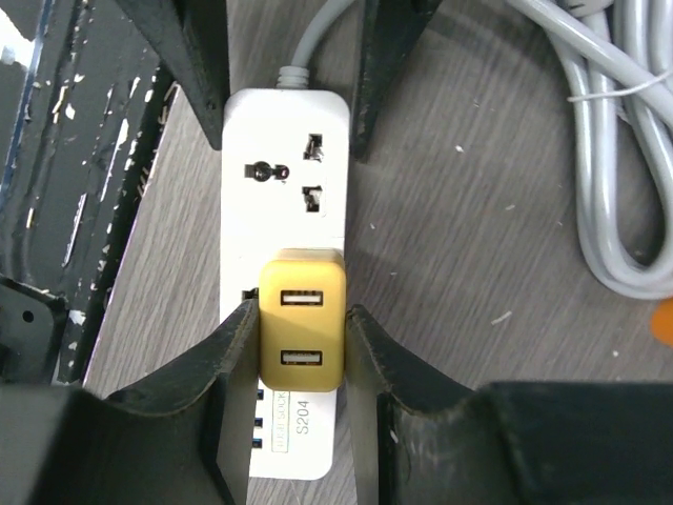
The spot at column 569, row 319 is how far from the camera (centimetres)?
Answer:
20.3 cm
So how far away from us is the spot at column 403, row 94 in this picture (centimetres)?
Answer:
19.7 cm
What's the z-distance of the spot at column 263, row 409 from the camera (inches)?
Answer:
7.3 in
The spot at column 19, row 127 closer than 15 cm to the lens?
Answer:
no
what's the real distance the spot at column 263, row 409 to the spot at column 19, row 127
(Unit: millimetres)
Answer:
179 mm
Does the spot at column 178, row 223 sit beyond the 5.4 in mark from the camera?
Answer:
yes
